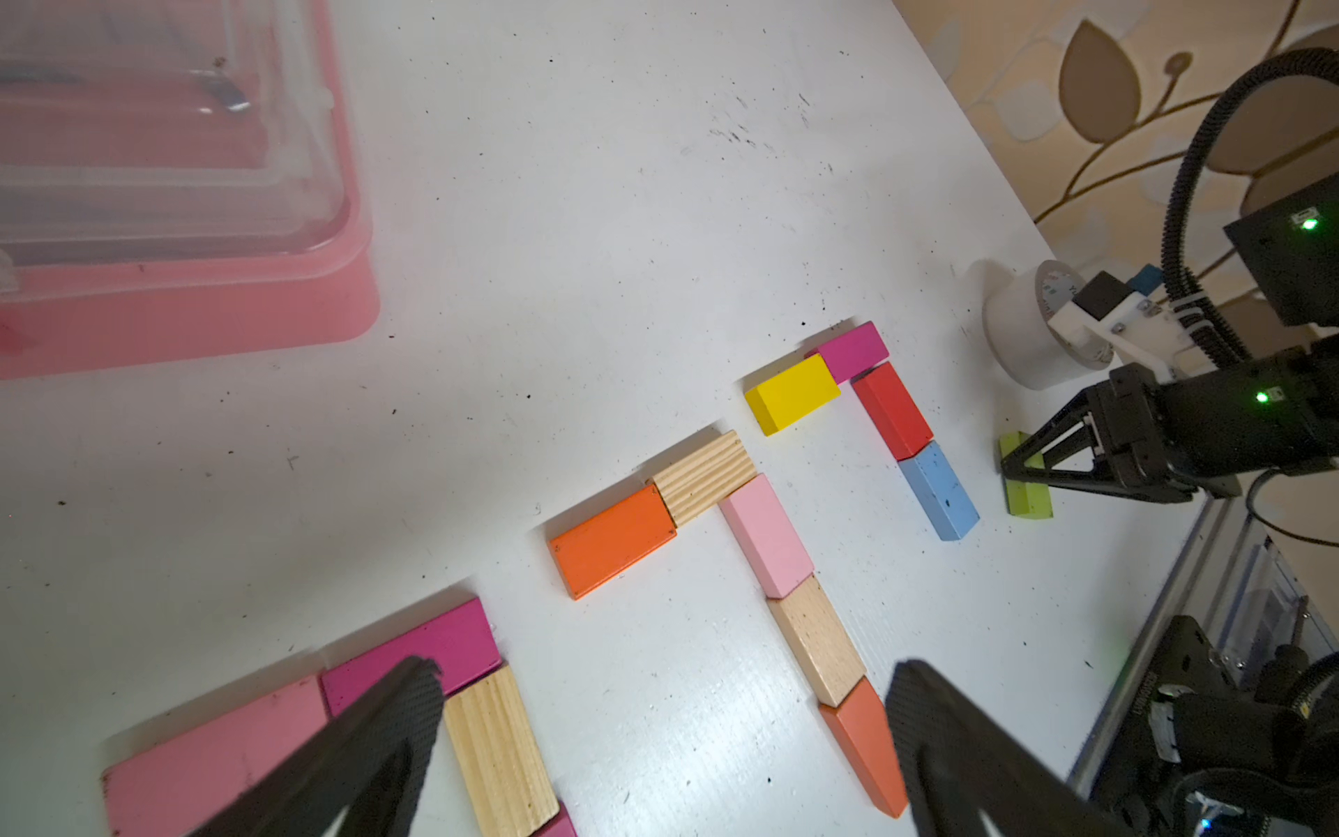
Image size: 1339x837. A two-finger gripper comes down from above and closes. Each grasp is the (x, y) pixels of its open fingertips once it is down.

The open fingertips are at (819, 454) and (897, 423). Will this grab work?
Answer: No

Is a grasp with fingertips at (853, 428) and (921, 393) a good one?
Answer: Yes

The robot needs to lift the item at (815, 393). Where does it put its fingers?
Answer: [[847, 409], [920, 400]]

